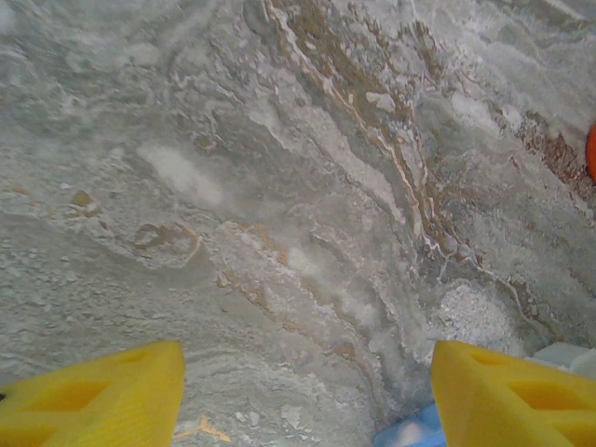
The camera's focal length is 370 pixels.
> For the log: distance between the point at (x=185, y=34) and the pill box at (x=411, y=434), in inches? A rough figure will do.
7 in
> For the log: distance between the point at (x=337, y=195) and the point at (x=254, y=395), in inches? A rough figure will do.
3 in
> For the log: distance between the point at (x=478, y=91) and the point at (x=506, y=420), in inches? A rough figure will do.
7 in
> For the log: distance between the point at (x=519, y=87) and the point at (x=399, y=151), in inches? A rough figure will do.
4 in
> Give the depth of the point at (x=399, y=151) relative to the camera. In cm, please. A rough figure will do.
17 cm
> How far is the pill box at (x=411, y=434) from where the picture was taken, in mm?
162 mm
